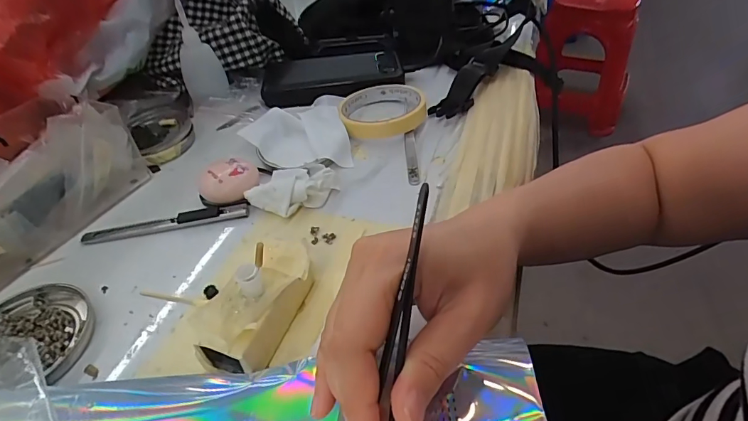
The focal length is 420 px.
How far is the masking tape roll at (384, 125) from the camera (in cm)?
41.8
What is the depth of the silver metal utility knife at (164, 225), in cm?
33.0
